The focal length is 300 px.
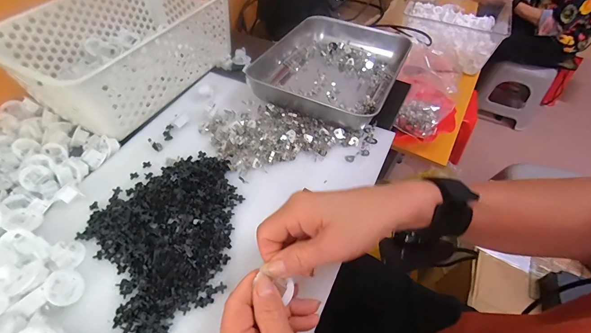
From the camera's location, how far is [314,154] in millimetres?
398

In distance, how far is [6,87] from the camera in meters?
0.450

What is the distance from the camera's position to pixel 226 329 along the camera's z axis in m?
0.212

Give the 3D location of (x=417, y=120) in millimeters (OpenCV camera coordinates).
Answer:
(300, -112, 745)

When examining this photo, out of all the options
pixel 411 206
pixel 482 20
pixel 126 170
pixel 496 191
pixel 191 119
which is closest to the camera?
pixel 411 206

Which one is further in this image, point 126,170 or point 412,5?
point 412,5

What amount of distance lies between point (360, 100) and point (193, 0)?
1.145 feet

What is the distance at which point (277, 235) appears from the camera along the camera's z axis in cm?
24.3

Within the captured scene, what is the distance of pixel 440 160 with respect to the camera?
2.383ft

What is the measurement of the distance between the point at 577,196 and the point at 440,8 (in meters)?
1.028

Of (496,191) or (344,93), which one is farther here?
(344,93)

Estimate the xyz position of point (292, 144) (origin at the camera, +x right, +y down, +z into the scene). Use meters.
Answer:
(-0.004, -0.029, 0.398)

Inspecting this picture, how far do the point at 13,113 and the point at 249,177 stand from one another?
1.240 ft

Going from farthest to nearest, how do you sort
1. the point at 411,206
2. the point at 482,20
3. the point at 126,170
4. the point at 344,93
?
the point at 482,20 > the point at 344,93 > the point at 126,170 > the point at 411,206

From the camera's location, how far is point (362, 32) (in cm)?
55.5

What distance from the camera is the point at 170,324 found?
26.9 cm

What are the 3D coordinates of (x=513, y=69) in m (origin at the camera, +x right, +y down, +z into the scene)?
(0.995, -0.440, 1.388)

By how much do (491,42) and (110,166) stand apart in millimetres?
1037

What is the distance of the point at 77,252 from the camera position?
1.008 feet

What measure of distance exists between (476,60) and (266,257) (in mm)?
961

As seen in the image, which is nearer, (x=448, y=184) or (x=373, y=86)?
(x=448, y=184)

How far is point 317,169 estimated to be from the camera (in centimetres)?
38.4

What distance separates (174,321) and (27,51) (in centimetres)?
44.5
